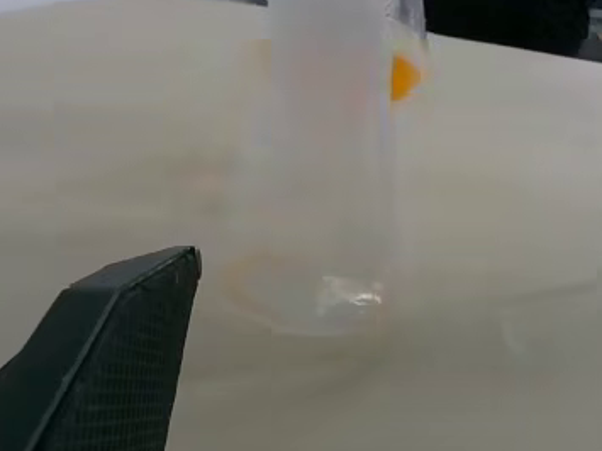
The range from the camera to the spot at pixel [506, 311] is 0.293 m.
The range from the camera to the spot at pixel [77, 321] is 0.073 m.
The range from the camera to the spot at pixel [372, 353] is 0.261 m.
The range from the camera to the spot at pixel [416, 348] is 0.267 m.
